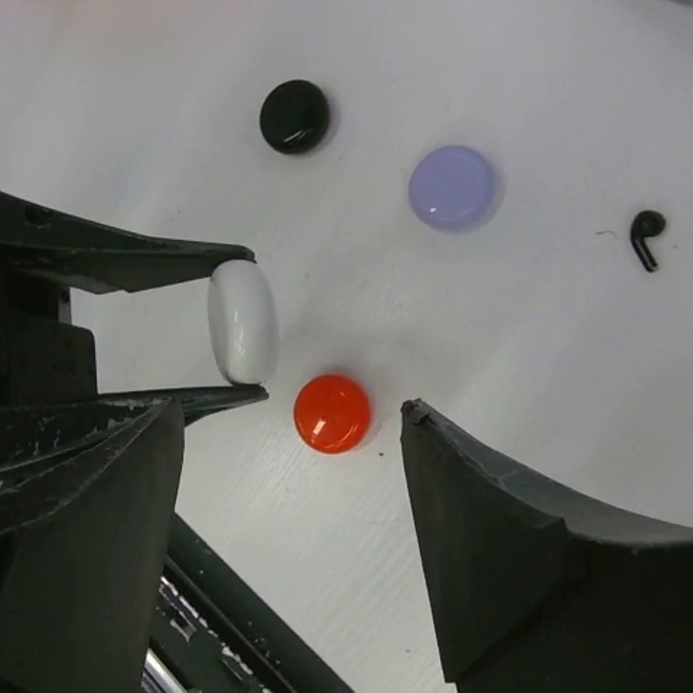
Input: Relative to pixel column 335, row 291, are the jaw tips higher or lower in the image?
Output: lower
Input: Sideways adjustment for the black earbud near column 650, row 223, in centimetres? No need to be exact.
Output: right: 19 centimetres
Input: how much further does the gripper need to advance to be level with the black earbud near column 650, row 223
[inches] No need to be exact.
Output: roughly 6 inches
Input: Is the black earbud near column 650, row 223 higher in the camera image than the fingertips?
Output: yes
